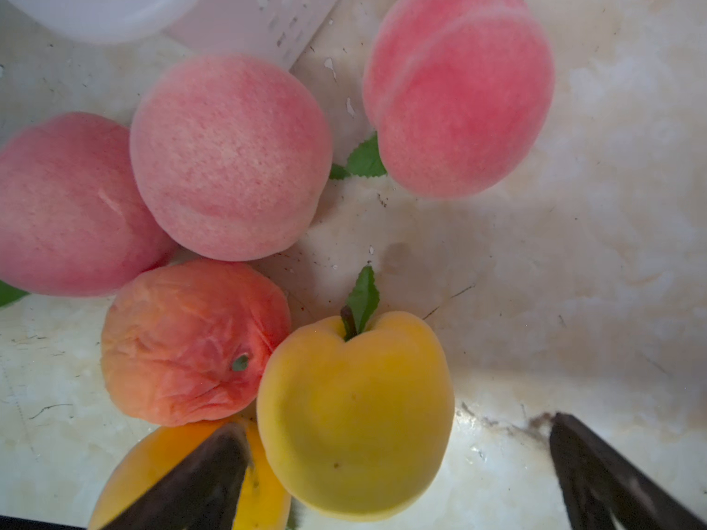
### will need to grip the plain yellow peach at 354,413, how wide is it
77 millimetres

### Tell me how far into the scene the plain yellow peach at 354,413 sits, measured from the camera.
109 millimetres

